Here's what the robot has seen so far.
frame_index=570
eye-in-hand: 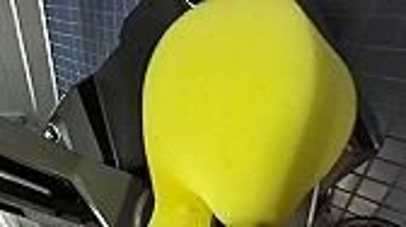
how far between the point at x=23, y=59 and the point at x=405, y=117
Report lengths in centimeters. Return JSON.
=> {"value_cm": 126}
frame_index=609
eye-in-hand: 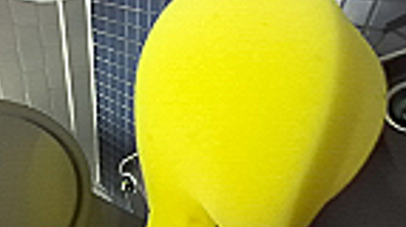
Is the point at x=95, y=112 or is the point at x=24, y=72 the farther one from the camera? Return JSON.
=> {"value": "point at x=95, y=112"}
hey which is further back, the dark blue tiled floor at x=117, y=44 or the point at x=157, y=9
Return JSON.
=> {"value": "dark blue tiled floor at x=117, y=44"}
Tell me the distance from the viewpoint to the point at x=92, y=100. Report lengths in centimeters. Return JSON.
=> {"value_cm": 102}
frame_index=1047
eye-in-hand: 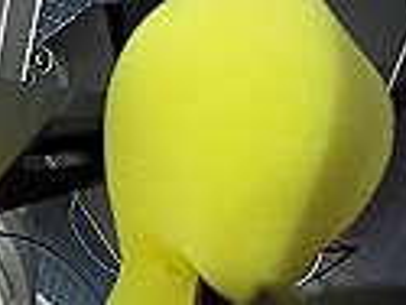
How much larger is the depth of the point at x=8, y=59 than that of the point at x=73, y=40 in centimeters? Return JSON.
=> {"value_cm": 43}
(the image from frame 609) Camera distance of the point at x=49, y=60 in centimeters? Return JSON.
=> {"value_cm": 87}
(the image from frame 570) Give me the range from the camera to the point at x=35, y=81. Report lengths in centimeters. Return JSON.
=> {"value_cm": 94}
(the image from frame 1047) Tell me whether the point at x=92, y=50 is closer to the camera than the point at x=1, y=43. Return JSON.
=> {"value": true}
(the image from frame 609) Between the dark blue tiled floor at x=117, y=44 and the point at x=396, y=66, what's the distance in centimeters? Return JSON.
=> {"value_cm": 78}
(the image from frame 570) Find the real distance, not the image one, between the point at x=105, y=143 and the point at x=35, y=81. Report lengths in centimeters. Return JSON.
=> {"value_cm": 76}
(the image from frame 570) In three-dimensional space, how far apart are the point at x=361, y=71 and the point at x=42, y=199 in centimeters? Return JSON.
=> {"value_cm": 56}
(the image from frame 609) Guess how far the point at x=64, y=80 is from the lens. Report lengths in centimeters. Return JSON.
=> {"value_cm": 93}
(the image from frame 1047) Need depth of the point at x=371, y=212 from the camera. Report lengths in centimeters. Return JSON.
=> {"value_cm": 65}
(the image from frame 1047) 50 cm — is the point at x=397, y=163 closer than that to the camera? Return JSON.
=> {"value": false}
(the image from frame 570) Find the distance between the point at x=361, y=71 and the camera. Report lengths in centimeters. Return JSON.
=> {"value_cm": 41}
